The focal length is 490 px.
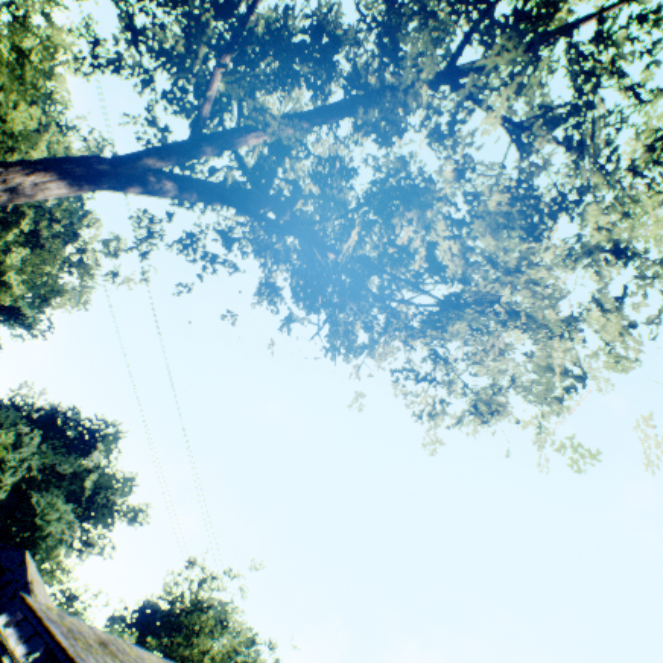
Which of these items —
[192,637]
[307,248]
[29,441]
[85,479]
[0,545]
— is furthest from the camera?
[85,479]

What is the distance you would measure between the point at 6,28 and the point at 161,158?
958 inches

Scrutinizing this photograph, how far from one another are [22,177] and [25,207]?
83.5ft

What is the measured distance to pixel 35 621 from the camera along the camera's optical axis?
6.89 metres

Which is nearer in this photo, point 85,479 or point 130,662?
point 130,662

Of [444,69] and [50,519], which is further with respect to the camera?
[50,519]

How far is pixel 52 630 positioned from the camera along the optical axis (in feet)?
21.8

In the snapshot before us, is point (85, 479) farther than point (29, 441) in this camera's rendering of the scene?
Yes

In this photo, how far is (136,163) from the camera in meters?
6.44

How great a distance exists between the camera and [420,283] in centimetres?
1228

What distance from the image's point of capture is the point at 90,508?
69014 millimetres

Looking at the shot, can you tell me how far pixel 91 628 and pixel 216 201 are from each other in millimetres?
7384

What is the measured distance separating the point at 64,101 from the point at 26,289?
10408mm

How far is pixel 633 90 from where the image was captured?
202 inches

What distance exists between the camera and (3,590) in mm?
47341

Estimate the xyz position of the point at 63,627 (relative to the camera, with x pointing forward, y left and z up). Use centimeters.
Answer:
(708, 389, -428)

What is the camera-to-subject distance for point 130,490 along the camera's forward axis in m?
77.1

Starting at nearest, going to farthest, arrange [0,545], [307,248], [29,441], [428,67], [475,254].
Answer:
[428,67] → [475,254] → [307,248] → [0,545] → [29,441]

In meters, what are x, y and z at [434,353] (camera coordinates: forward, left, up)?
(13.79, -2.90, -0.60)

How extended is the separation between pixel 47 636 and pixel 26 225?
86.4 feet

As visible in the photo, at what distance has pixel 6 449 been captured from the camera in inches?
2413

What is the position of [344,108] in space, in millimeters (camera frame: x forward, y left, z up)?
(7716, -207, 3565)

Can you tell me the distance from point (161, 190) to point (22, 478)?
6957cm
